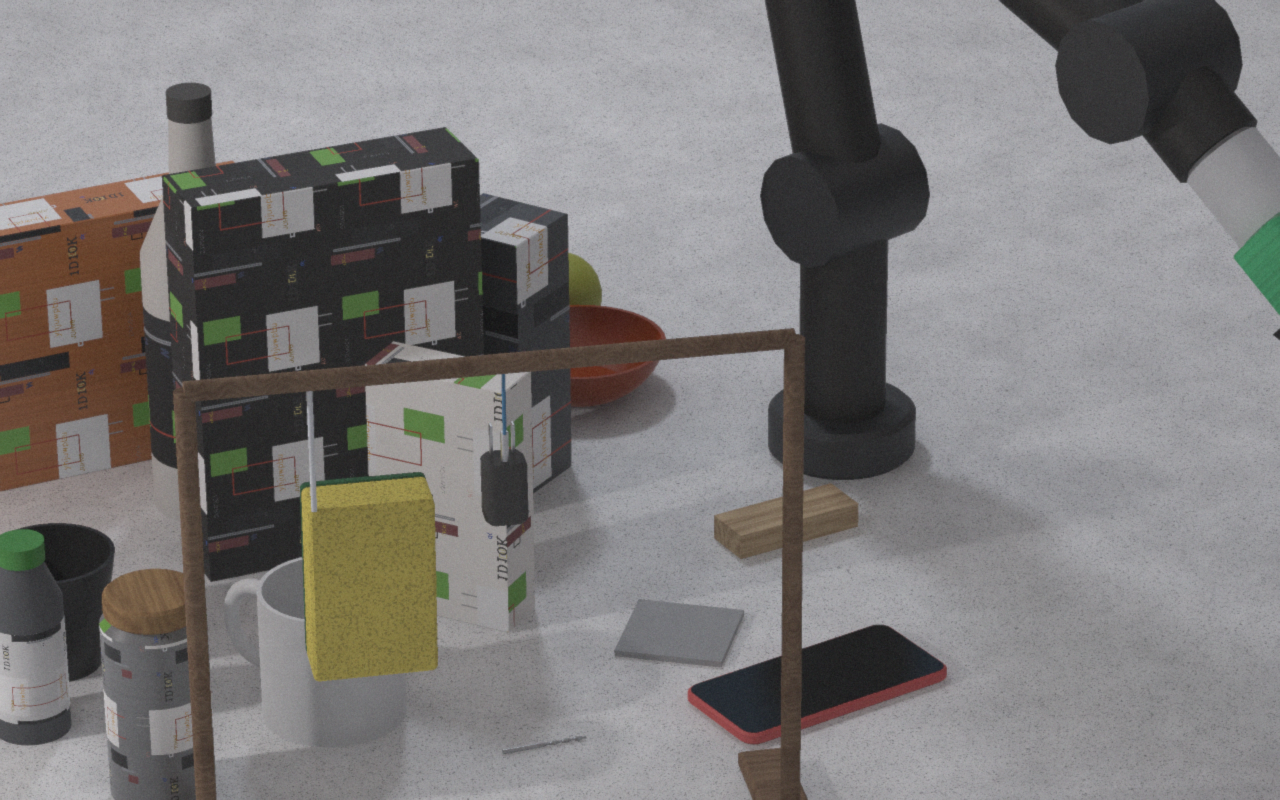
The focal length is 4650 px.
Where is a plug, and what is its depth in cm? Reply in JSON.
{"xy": [504, 482], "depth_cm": 264.5}
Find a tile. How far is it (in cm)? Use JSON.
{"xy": [679, 633], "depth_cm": 300.3}
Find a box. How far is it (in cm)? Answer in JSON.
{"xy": [310, 302], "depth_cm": 302.3}
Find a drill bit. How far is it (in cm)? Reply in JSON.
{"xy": [540, 744], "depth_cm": 288.2}
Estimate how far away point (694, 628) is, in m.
3.01
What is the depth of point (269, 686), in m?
2.89
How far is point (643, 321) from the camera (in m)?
3.35
